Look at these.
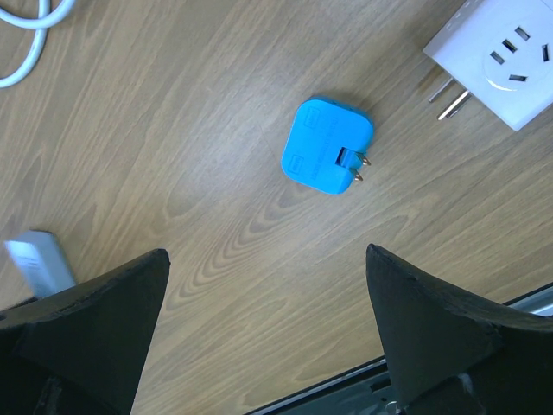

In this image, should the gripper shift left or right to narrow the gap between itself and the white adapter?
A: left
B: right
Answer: B
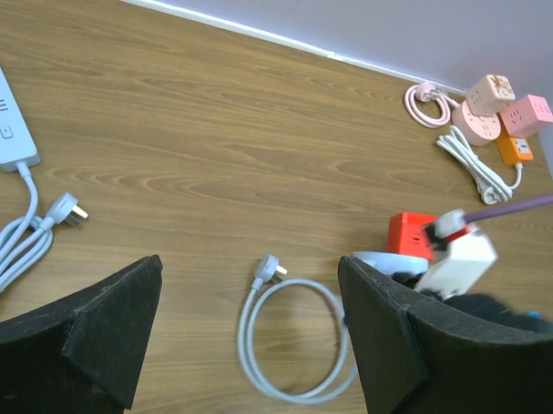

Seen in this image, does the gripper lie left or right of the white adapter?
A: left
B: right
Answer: B
